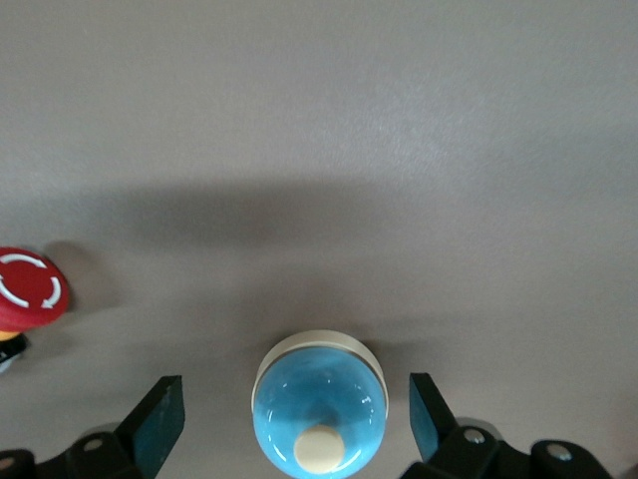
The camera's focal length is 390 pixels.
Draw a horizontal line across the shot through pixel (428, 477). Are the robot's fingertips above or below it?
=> The robot's fingertips appear above pixel (428, 477) in the shot.
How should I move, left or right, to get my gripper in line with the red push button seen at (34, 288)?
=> Easy: left.
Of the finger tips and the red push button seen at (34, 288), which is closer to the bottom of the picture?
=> The finger tips are nearer the bottom of the picture than the red push button seen at (34, 288).
